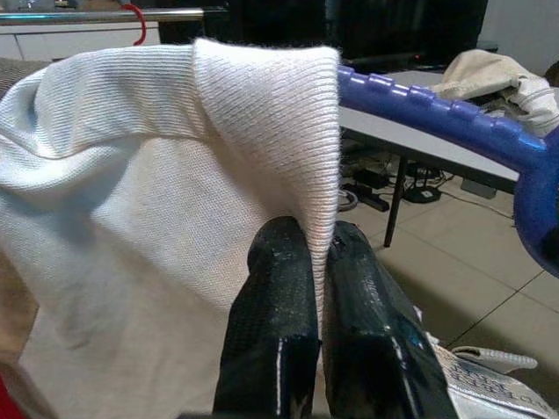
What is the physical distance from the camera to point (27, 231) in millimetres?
136

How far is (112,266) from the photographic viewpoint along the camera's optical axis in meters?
0.141

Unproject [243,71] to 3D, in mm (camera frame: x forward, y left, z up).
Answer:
(77, 8, 29)

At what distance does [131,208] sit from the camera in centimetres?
12.2

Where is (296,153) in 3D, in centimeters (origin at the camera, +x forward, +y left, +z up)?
(7.4, -0.3, 1.1)

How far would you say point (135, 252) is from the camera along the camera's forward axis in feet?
0.419

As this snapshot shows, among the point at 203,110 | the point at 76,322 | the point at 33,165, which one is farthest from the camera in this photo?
the point at 76,322

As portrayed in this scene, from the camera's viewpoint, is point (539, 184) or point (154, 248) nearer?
point (539, 184)

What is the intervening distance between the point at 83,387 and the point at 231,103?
7.46 inches

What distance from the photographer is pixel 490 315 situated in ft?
3.583

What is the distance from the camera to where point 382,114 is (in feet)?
0.235

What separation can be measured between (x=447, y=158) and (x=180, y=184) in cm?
45.7

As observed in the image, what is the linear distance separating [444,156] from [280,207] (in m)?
0.462

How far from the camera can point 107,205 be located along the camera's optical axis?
125mm

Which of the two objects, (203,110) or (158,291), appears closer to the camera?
(203,110)

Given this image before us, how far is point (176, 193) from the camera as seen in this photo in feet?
0.366

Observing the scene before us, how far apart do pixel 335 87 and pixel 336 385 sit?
0.056 m

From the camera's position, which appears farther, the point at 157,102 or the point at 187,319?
the point at 187,319

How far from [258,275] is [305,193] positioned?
2.0 centimetres

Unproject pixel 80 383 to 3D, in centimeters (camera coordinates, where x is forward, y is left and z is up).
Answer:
(19.2, 10.6, -9.3)

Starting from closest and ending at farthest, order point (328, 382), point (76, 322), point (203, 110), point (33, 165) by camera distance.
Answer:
1. point (328, 382)
2. point (203, 110)
3. point (33, 165)
4. point (76, 322)

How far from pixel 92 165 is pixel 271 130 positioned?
71mm

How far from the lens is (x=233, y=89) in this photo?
7.8cm
